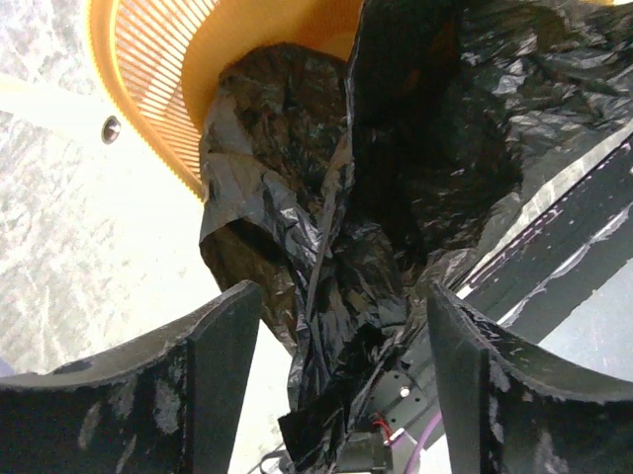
<question>In order to align with the trash bag @ x=371, y=177, should the arm translate left or right?</question>
<answer>right</answer>
<question>find the forward offset of the trash bag @ x=371, y=177 from the fingertips along the gripper's pointing direction
Answer in cm.</question>
<answer>8.9 centimeters</answer>
